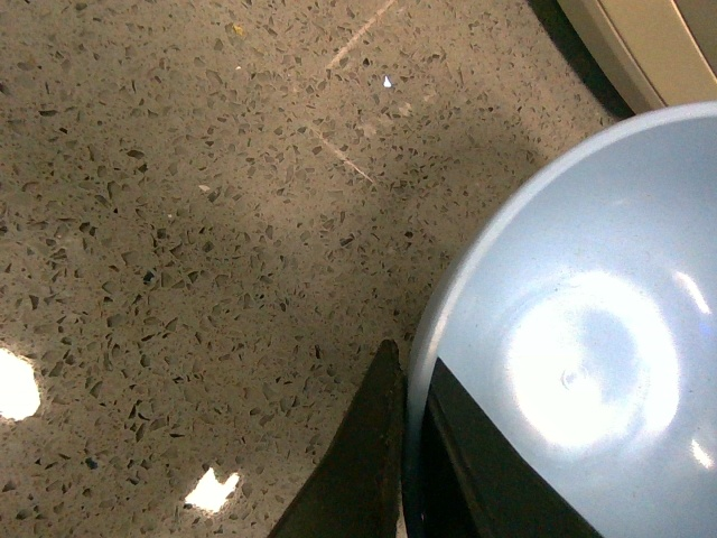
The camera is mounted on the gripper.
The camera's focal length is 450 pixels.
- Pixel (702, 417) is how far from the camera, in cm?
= 13.8
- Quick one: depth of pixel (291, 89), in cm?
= 12.5
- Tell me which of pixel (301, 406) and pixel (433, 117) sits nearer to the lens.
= pixel (301, 406)
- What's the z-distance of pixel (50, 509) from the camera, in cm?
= 9.4
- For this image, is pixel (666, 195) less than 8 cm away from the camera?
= Nope
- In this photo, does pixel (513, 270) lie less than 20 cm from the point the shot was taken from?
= Yep
